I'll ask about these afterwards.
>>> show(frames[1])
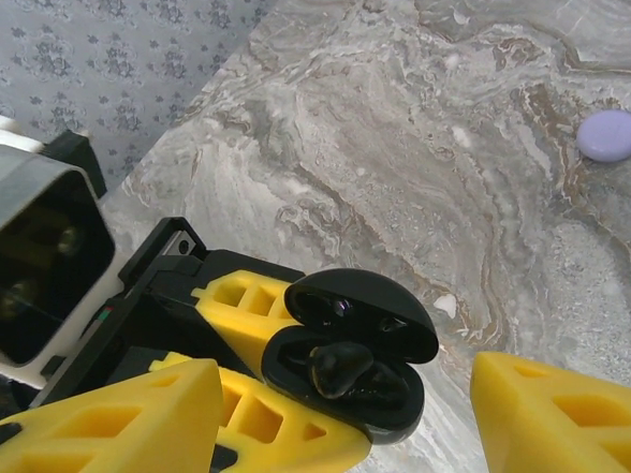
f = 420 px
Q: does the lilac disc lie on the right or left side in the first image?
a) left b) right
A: b)
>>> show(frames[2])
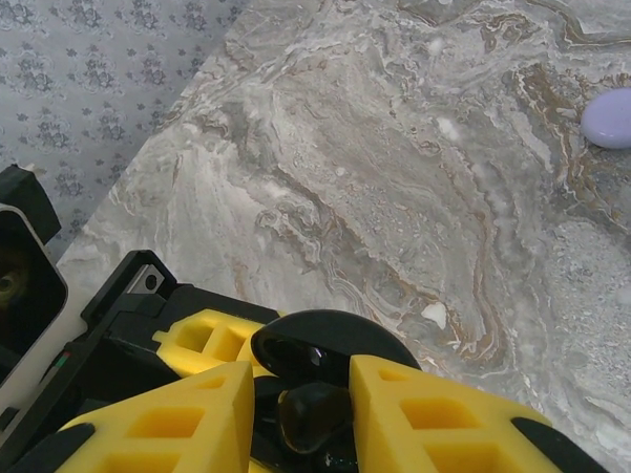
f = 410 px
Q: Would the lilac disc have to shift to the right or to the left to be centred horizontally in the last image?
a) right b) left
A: b)
